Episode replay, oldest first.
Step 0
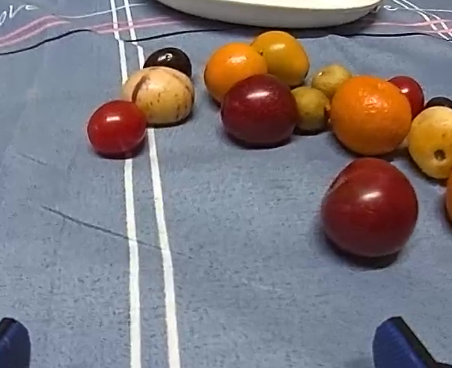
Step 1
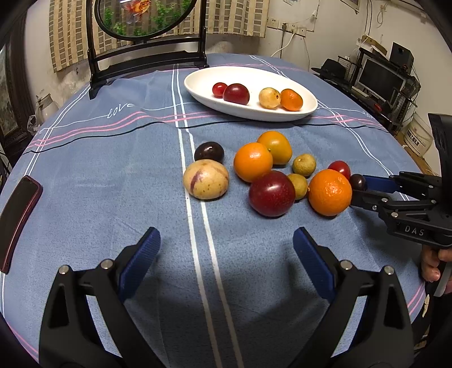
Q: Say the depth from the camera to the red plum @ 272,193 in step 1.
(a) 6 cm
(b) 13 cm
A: (b)
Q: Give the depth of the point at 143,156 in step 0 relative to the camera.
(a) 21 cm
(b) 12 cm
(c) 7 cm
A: (a)
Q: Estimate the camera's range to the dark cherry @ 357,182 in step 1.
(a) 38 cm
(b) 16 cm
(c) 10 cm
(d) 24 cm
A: (b)
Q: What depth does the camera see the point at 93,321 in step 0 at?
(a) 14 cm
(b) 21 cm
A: (a)
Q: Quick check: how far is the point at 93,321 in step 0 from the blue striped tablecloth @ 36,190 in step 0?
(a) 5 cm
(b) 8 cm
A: (b)
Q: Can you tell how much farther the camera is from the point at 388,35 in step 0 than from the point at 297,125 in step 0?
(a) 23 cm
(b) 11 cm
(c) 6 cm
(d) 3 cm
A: (b)
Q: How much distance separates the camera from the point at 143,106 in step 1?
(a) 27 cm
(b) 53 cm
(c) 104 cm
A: (a)
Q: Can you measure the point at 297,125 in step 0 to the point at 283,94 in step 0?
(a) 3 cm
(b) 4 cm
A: (a)
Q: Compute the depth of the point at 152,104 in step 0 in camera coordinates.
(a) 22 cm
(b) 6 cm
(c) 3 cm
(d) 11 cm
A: (a)
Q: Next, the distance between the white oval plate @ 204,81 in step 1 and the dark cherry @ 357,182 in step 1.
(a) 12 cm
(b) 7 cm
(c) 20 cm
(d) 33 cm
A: (d)
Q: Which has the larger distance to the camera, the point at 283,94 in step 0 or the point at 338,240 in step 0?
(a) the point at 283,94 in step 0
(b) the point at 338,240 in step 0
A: (a)
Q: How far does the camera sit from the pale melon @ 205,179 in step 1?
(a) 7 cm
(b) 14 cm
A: (b)
